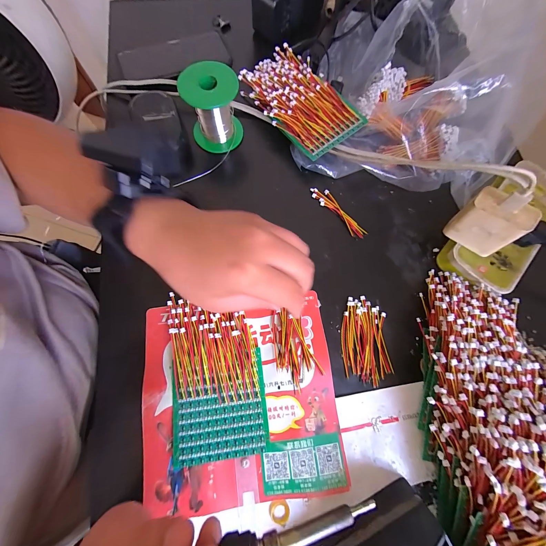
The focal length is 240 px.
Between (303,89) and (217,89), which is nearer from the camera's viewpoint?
(217,89)

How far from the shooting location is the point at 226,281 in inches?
6.40

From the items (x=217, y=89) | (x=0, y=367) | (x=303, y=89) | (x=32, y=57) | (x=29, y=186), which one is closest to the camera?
(x=0, y=367)

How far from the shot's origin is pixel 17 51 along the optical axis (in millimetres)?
347

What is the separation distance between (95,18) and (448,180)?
1.017 m

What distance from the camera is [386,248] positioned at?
30.6cm

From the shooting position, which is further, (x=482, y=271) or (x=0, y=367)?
(x=482, y=271)

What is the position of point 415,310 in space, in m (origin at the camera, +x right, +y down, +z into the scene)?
(0.172, 0.045, 0.288)

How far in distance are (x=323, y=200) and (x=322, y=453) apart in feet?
0.942

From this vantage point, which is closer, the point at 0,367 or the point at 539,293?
the point at 0,367

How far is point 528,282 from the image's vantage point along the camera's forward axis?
32.8 centimetres

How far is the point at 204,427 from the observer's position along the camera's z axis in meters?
0.240

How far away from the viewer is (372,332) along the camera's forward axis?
0.275 metres

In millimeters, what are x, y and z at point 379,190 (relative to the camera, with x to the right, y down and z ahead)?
(147, -114, 330)

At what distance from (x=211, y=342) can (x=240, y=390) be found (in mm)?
59

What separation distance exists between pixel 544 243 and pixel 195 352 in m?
0.403

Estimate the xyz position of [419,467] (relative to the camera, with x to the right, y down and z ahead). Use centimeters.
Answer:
(14.9, 19.8, 24.3)

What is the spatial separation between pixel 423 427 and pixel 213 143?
0.419 m

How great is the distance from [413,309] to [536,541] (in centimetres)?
18.9

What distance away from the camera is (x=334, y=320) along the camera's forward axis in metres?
0.280

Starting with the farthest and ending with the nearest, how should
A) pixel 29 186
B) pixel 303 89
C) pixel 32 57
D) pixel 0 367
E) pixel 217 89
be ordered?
pixel 32 57 > pixel 303 89 > pixel 217 89 > pixel 29 186 > pixel 0 367

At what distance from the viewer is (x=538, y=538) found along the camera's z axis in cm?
16.6

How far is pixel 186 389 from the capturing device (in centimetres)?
24.8
